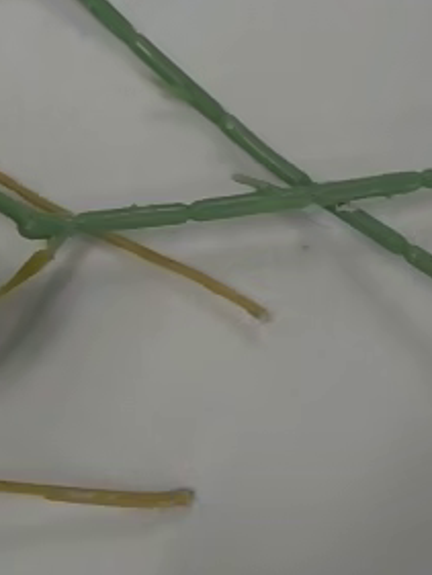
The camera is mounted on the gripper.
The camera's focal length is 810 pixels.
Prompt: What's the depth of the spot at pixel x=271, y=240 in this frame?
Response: 23.2 cm.

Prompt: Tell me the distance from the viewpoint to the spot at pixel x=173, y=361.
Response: 21.9 cm.

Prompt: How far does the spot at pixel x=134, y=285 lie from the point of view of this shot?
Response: 22.0 cm.

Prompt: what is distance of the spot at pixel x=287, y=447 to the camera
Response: 22.1 cm.

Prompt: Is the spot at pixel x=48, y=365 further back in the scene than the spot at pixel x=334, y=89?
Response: No.

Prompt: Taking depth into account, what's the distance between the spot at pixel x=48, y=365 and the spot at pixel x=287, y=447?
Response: 6.9 cm.

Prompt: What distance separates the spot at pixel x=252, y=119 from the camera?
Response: 23.8 cm.

